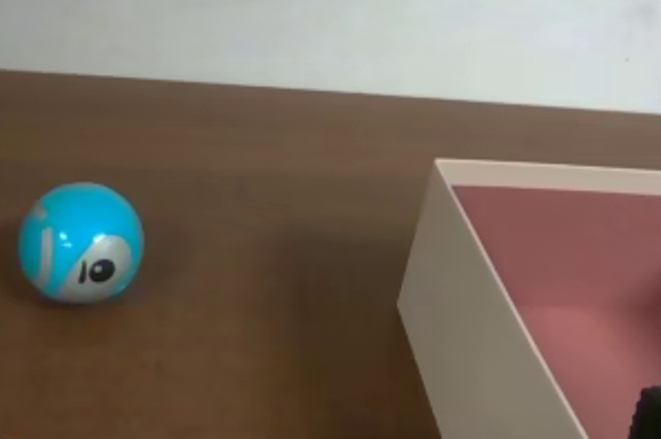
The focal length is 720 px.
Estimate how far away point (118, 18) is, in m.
0.584
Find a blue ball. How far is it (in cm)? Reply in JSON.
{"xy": [80, 231], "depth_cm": 33.2}
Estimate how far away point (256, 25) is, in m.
0.600
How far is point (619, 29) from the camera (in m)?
0.643
